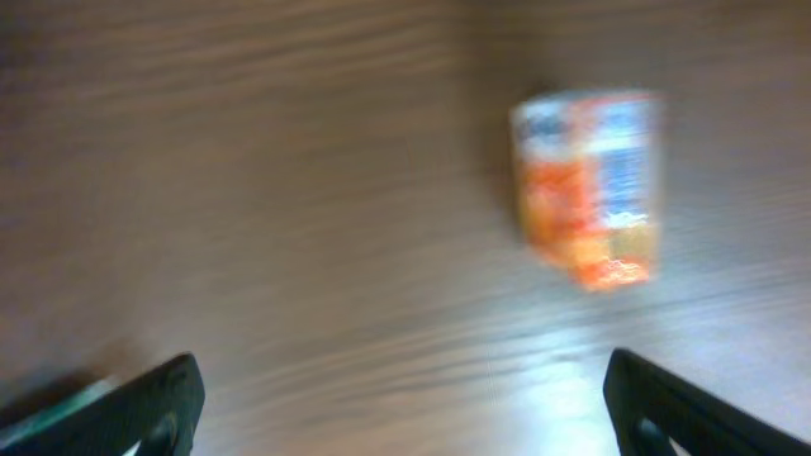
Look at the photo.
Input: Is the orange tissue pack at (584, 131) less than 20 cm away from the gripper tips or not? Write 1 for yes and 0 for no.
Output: 1
